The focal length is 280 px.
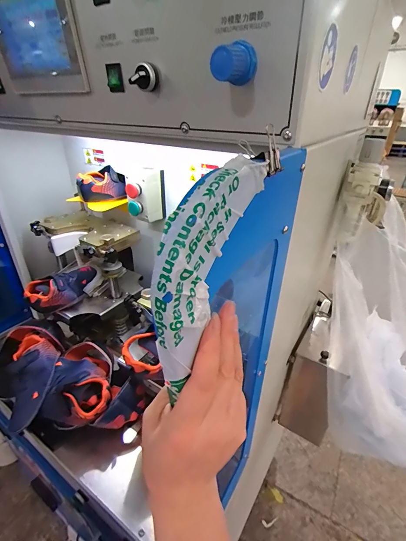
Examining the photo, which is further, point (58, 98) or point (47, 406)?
point (47, 406)

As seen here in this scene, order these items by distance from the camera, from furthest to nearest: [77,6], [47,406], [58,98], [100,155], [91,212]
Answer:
1. [91,212]
2. [100,155]
3. [47,406]
4. [58,98]
5. [77,6]

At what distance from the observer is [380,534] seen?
1.111 m

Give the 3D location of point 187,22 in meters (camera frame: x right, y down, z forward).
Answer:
(-0.018, -0.286, 0.327)

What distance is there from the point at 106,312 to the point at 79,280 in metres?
0.129

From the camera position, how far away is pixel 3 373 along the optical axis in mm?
689

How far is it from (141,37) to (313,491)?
1629 millimetres

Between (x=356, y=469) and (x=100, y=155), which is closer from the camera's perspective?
(x=100, y=155)

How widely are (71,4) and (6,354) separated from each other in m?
0.765

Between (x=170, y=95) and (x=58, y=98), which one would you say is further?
(x=58, y=98)

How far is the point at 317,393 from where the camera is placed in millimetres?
823

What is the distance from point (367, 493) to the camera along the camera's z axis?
123.4cm

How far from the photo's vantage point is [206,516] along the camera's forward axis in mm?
231

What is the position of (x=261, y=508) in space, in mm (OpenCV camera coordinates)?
(242, 991, 1178)

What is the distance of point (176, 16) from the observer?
314mm

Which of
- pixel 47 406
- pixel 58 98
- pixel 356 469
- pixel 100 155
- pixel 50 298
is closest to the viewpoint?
pixel 58 98

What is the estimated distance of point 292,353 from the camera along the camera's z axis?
0.713m

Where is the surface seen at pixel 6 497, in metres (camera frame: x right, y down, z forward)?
(-0.858, 0.993, 1.234)

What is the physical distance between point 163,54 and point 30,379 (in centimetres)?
69.4

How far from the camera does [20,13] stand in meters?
0.387

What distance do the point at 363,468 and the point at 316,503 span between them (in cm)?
30.9

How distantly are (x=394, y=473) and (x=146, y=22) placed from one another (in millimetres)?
1792

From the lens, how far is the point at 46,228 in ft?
2.667
